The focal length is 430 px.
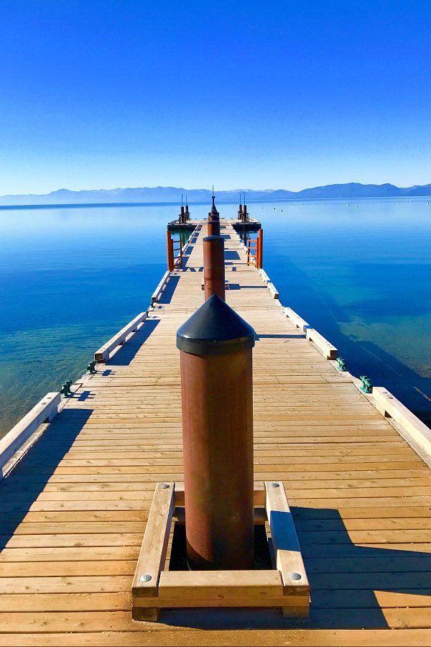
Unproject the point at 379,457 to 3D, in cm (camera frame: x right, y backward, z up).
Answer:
(201, -521, -164)

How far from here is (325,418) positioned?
6316 mm

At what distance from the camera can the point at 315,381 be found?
777cm

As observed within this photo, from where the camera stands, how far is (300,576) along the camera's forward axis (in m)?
2.95

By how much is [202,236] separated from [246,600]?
117 ft

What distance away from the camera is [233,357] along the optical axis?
286cm

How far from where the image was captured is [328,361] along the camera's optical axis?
29.1 ft

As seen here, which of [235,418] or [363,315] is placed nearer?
[235,418]

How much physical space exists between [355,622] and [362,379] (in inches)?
182

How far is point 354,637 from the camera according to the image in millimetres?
2947

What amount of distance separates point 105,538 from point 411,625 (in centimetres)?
257

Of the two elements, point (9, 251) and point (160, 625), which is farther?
point (9, 251)

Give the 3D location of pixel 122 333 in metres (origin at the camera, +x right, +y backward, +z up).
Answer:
(-2.25, -10.28, -0.25)

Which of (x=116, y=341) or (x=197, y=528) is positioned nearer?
(x=197, y=528)

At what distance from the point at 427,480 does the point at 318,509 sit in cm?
139

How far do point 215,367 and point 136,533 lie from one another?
2133 millimetres

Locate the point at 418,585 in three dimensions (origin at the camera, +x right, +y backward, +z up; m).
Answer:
(1.59, -3.34, -2.05)

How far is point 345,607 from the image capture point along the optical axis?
3.16 m

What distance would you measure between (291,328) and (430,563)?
8.34 meters

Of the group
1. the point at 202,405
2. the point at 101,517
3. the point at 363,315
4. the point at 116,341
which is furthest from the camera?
the point at 363,315

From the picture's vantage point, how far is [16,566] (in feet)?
11.8

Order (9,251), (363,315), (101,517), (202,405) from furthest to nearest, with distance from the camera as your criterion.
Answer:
(9,251), (363,315), (101,517), (202,405)

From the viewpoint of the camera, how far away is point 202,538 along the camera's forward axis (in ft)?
10.4
